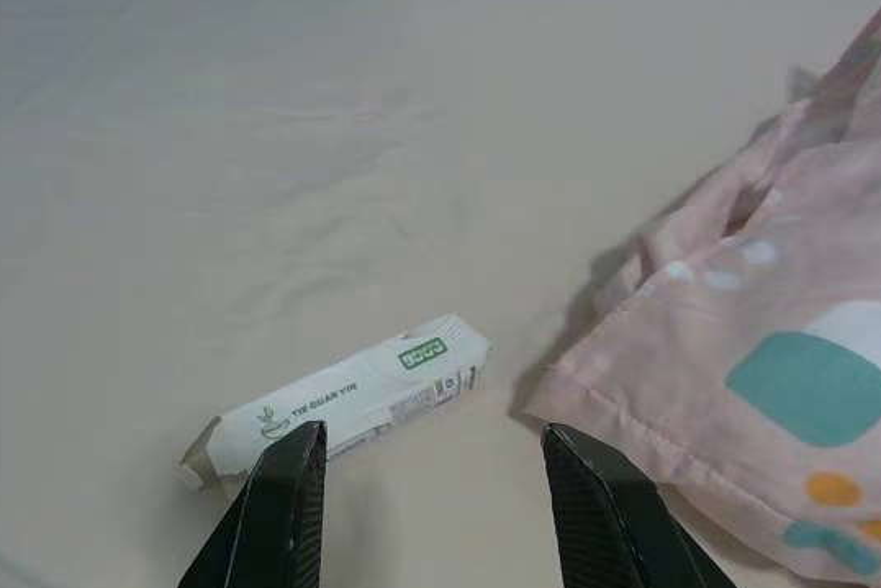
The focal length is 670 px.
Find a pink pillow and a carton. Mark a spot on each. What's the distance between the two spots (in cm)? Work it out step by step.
Pink pillow: pixel (777, 346), depth ≈ 28.2 cm
Carton: pixel (341, 403), depth ≈ 32.7 cm
Offset in the image plane ≈ 19.0 cm
Depth offset = 32.7 - 28.2 = 4.5 cm
Straight-line distance = √(offset in the image plane² + depth offset²) = √(19.0² + 4.5²) = 19.5 cm
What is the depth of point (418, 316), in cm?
38.7
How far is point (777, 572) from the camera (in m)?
0.327
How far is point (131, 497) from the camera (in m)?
0.335
